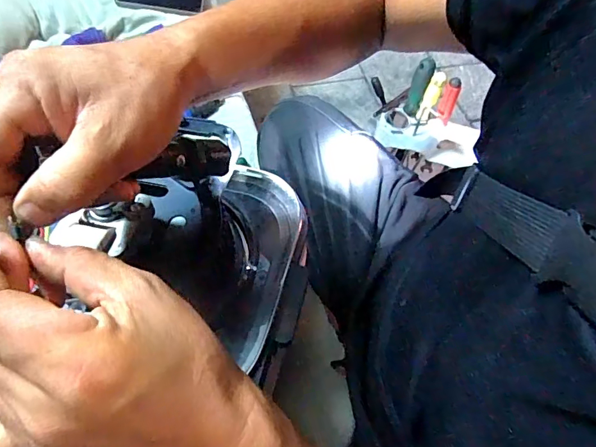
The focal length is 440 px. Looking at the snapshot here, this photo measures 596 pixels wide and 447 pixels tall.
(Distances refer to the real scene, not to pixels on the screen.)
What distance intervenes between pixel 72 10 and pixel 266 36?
27.74 inches

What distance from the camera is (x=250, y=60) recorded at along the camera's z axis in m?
0.312

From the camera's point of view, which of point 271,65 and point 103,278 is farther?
point 271,65

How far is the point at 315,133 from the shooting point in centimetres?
57.3

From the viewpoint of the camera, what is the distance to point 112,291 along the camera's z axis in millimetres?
213

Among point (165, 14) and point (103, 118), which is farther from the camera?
point (165, 14)

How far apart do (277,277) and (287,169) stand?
0.207 meters

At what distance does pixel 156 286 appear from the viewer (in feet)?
0.733

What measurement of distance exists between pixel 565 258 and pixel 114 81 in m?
0.234

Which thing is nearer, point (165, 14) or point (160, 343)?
point (160, 343)

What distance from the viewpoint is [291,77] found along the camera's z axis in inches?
14.30

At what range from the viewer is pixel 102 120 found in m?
0.219

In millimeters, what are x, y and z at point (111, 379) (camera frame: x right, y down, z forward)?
(-73, 61, 169)

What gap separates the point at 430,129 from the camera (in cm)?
82.8

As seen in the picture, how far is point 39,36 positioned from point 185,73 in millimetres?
714

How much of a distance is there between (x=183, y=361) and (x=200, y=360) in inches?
0.40

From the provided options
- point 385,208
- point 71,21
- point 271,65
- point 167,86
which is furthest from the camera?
point 71,21

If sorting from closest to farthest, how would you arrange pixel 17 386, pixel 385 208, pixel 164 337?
pixel 17 386 → pixel 164 337 → pixel 385 208

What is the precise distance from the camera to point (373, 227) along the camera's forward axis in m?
0.549

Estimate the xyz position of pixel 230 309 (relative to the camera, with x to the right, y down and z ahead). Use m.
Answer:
(-0.058, 0.073, 0.370)

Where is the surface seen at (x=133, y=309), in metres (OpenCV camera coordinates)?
(-0.078, 0.041, 0.204)

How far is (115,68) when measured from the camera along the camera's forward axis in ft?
0.747

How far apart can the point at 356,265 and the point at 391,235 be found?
0.196 ft
